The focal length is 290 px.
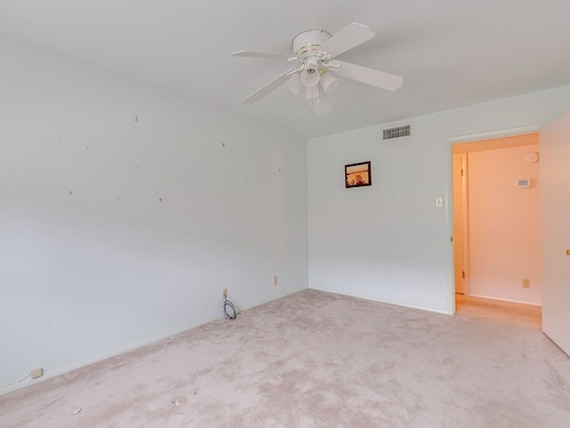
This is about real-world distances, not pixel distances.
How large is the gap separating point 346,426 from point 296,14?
2341 mm

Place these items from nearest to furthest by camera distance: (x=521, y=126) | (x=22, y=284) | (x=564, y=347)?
(x=22, y=284)
(x=564, y=347)
(x=521, y=126)

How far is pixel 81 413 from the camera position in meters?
1.71

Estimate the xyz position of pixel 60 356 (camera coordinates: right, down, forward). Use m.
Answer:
(-1.67, 1.06, 2.13)

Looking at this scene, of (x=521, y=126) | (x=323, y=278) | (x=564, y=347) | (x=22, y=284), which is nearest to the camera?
(x=22, y=284)

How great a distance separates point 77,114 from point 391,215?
3.53 meters

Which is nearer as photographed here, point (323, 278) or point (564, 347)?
point (564, 347)

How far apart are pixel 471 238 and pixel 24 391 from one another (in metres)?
5.20

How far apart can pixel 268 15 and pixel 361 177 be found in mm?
2748

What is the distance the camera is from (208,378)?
210 cm

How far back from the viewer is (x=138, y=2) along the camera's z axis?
160cm

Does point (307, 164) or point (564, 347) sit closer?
point (564, 347)

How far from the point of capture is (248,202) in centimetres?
366

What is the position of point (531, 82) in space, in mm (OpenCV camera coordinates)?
(2237, -1193, 2782)

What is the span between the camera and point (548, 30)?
77.9 inches

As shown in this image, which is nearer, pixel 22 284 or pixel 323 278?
pixel 22 284

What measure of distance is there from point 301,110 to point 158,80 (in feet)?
4.96

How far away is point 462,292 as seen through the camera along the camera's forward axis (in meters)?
4.49

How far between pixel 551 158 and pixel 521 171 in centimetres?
155

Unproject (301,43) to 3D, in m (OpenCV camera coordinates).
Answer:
(0.10, -1.10, 1.91)

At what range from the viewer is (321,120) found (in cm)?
371

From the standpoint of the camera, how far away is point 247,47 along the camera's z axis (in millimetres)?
2066

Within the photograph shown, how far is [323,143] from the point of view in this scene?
14.8ft
